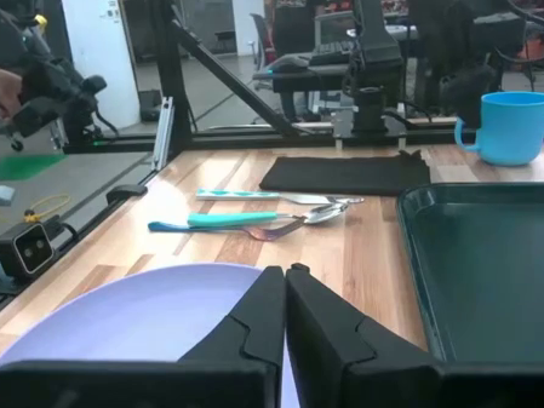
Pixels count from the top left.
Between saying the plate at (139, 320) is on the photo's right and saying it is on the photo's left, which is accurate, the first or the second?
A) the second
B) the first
A

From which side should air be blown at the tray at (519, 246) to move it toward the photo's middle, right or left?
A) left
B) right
B

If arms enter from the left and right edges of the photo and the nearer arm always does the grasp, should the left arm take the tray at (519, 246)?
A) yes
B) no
B

